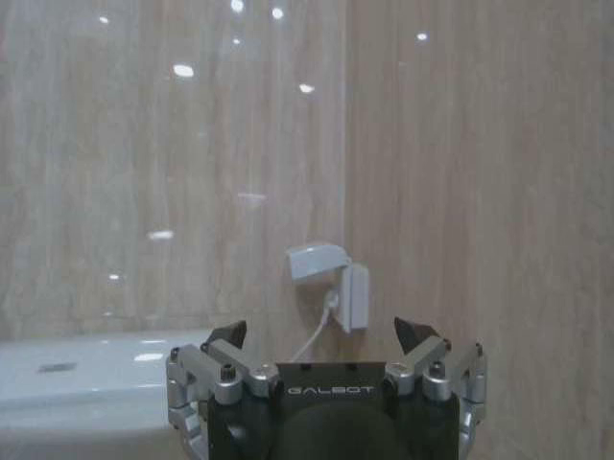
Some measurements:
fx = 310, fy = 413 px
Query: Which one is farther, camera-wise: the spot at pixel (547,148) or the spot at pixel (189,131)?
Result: the spot at pixel (189,131)
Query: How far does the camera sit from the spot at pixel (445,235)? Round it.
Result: 17 inches
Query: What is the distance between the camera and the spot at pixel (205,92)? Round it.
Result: 25 inches
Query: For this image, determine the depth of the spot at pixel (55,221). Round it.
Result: 23 inches
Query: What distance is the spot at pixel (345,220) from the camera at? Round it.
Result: 27 inches
